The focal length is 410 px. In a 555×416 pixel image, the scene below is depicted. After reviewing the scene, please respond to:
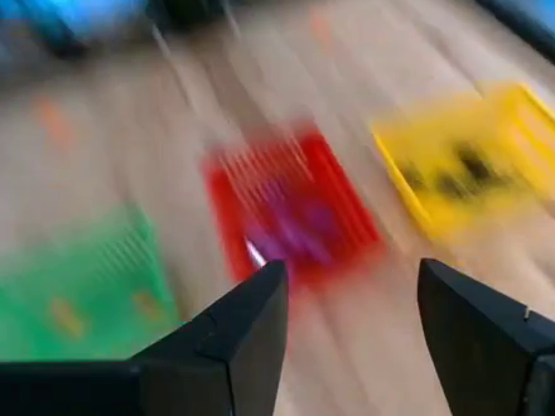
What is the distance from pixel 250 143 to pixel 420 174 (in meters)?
0.191

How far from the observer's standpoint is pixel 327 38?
55.5 cm

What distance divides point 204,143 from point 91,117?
17.6cm

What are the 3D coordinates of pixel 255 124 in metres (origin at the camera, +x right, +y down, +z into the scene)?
(-0.024, -0.098, 0.482)

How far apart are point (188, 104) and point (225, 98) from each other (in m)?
0.048

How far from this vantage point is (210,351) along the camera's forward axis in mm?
62

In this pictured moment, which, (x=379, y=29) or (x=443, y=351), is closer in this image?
(x=443, y=351)

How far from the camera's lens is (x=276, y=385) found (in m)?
0.090

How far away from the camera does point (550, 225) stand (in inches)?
13.06

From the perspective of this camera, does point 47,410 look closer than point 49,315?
Yes

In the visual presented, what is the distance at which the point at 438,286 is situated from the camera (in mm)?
87

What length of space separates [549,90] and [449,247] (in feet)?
0.781

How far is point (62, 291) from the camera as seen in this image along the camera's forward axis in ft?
1.275

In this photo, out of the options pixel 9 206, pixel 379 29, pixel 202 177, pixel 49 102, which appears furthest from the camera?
pixel 49 102

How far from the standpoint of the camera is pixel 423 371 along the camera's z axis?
0.951 feet

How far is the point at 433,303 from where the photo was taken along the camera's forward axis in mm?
90

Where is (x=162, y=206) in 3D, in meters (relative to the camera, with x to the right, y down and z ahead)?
(-0.118, -0.002, 0.438)

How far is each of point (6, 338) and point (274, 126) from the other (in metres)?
0.318

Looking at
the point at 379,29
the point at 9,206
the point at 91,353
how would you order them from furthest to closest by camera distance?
the point at 379,29, the point at 9,206, the point at 91,353

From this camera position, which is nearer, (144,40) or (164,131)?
(164,131)

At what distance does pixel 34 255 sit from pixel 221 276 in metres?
0.201

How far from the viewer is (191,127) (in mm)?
500

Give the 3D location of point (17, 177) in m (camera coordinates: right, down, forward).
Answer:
(-0.304, -0.036, 0.511)
